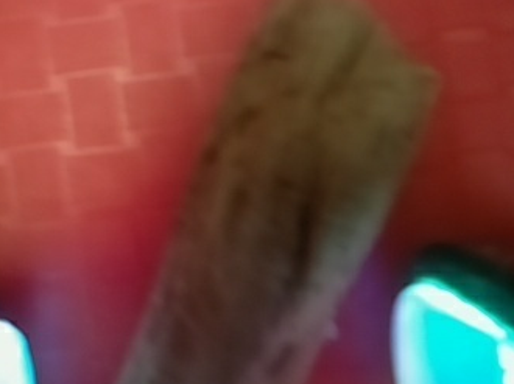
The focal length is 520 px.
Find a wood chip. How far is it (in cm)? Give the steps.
Position in the image: (274, 260)
Endpoints: (176, 232), (345, 295)
Apparent size = √((345 − 176)² + (295 − 232)²) = 180 px
Actual size ≈ 2.4 cm
Depth = focal length × actual size / apparent size = 520 × 2.4 / 180 = 6.9 cm
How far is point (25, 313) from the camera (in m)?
0.065
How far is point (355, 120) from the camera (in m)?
0.066
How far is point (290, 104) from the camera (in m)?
0.065
